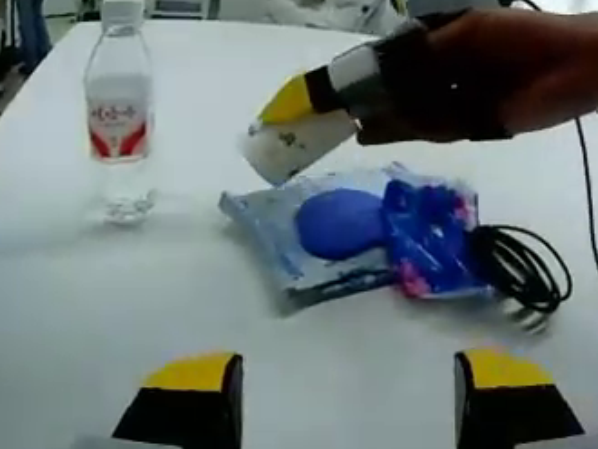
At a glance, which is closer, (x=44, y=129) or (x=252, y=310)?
(x=252, y=310)

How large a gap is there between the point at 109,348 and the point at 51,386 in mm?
49

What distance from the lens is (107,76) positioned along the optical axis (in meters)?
0.222

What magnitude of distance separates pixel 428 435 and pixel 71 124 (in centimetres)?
49.4

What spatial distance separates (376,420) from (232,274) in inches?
5.75

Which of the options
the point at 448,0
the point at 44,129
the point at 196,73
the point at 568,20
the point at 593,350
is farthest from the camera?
the point at 196,73

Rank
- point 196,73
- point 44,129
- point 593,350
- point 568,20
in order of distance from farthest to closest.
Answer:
point 196,73 → point 44,129 → point 593,350 → point 568,20

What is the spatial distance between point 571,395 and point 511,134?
0.682 feet

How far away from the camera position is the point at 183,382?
9.5 centimetres

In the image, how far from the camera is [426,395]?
22.3 centimetres

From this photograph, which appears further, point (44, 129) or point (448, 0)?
point (44, 129)

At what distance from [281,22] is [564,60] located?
8.311ft

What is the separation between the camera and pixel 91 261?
0.265 meters

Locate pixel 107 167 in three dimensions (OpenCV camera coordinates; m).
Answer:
(-0.145, -0.039, 0.261)

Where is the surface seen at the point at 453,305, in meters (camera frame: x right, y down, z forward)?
(0.124, 0.068, 0.289)

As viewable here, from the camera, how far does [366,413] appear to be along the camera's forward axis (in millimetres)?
211

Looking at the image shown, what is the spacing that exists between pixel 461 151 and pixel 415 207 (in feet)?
0.802

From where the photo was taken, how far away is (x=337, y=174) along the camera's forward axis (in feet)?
1.267

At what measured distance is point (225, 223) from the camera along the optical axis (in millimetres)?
326

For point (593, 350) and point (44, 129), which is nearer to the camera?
point (593, 350)

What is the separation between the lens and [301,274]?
27.5cm

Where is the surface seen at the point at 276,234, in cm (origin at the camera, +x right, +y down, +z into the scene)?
(-1.8, 0.8, 30.4)

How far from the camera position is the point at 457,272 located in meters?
0.294
